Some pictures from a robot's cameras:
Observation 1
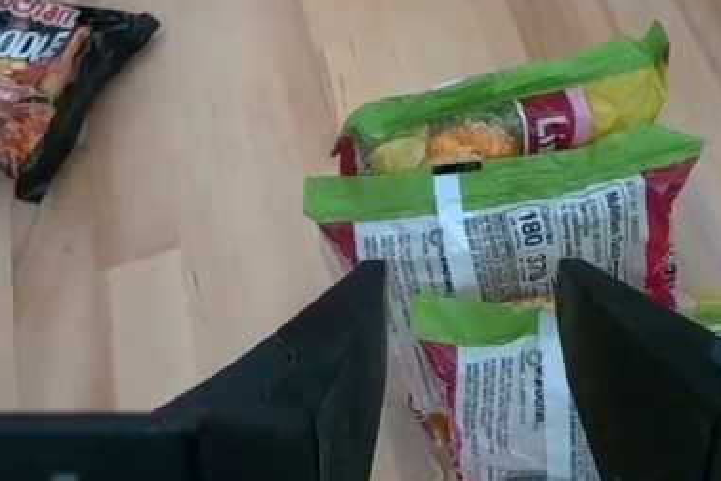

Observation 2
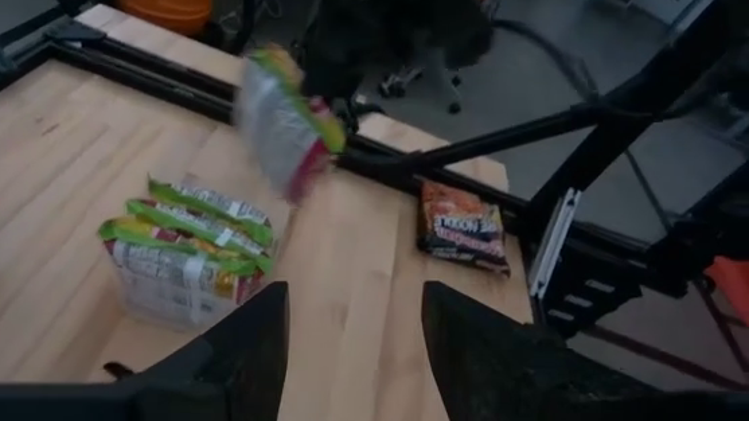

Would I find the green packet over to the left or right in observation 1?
Right
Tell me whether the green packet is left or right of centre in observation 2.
Left
